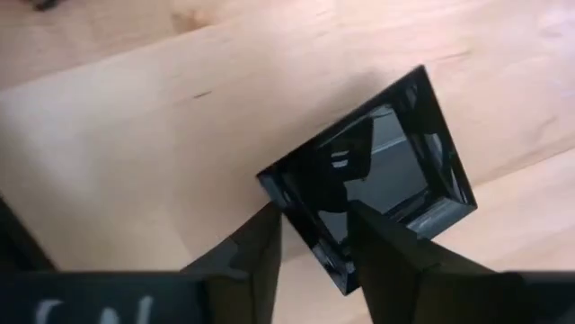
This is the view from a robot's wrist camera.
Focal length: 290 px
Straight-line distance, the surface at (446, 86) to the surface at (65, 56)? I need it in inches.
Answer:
Approximately 5.1in.
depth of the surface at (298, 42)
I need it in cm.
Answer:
Somewhere near 9.5cm.
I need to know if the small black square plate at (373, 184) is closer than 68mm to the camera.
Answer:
no
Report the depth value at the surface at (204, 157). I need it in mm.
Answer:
It's about 102mm away.
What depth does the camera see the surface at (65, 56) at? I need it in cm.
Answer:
Roughly 8.4cm.
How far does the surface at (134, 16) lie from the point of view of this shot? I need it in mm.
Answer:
84mm.
